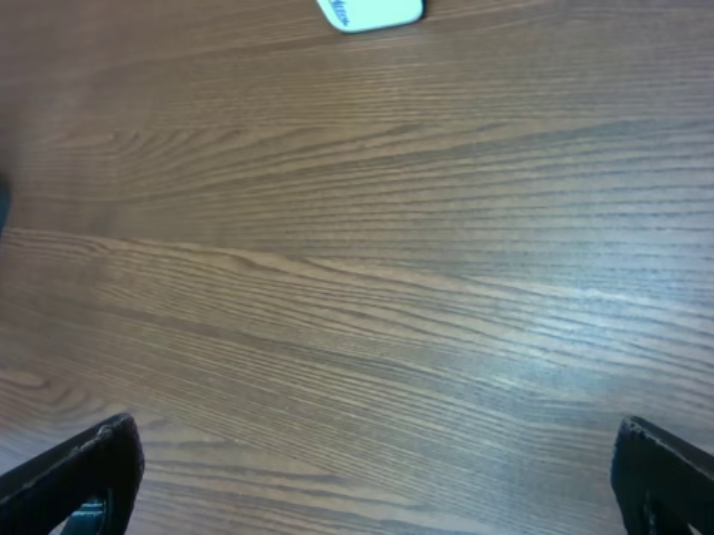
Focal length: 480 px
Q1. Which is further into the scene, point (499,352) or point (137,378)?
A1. point (137,378)

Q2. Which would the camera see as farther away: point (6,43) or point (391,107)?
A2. point (6,43)

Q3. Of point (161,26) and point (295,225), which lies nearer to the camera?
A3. point (295,225)

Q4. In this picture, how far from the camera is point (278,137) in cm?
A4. 45.5 cm

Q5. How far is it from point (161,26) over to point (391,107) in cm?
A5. 33.7 cm

